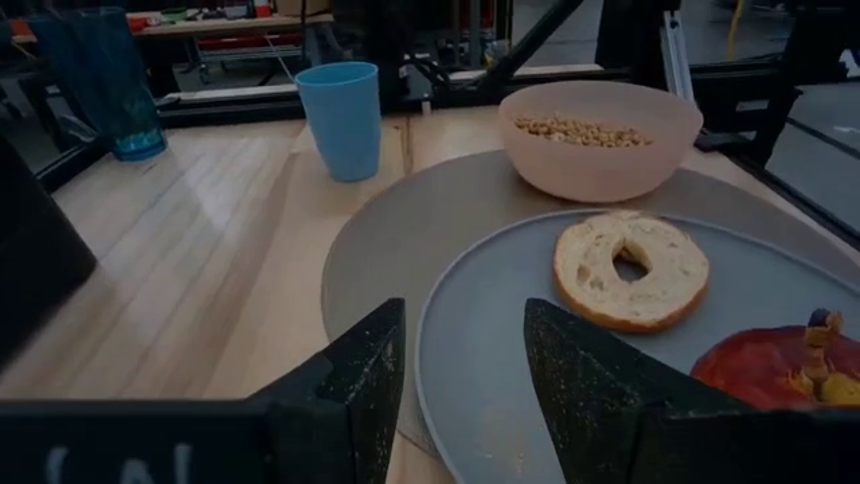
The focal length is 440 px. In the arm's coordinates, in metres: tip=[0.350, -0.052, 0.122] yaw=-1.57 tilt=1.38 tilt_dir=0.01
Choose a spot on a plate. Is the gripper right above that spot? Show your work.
Plate: at (511, 336)
Where the gripper would land: below the picture
Offset right in the picture ≈ 0.031 m
Offset up in the picture ≈ 0.111 m
Picture right, in the arm's axes = (cos(yaw), sin(yaw)) = (cos(-1.57), sin(-1.57)) = (0.001, -1.000)
Picture up, in the arm's axes = (-sin(yaw), cos(yaw)) = (1.000, 0.001)
Move = offset right × picture right + offset up × picture up = 0.031 × (0.001, -1.000) + 0.111 × (1.000, 0.001) = (0.111, -0.031) m
New position = tip + move = (0.350, -0.052) + (0.111, -0.031) = (0.461, -0.083) m
Distance to move = √(0.111² + (-0.031)²) = 0.115 m
Lined up (within 0.02 m)? 0.115 ≥ 0.02, so no
